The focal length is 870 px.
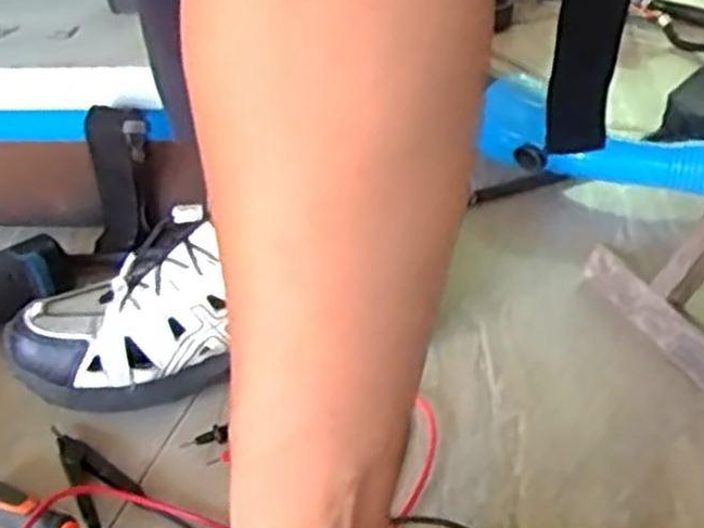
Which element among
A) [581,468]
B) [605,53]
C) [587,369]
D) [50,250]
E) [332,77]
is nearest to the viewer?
[332,77]

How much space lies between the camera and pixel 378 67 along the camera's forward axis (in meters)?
0.255

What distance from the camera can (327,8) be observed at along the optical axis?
247 mm

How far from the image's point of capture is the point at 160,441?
56.2cm

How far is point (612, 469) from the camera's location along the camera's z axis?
0.523 meters

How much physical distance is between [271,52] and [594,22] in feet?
0.628

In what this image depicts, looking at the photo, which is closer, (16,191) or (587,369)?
(587,369)

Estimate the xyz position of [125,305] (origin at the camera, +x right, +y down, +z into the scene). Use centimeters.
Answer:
(-14.2, 2.6, 54.4)

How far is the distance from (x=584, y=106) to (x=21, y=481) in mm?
393

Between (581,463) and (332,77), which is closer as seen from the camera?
(332,77)

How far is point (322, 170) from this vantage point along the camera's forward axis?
26.0cm

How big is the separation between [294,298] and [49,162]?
0.473 meters

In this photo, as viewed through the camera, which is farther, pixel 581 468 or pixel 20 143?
pixel 20 143

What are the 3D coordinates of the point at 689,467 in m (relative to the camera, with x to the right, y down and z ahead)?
(0.202, 0.122, 0.524)

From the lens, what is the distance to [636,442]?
0.537m

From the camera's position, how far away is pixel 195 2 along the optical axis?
0.268m

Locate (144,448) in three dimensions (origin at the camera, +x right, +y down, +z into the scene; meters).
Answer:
(-0.134, 0.119, 0.559)

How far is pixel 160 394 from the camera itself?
56.6cm

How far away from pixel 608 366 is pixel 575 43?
27.2cm

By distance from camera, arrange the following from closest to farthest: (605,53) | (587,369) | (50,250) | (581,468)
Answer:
(605,53), (581,468), (587,369), (50,250)

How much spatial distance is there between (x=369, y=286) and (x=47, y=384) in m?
0.342

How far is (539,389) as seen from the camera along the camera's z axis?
57.2cm

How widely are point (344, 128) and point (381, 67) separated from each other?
0.021 metres
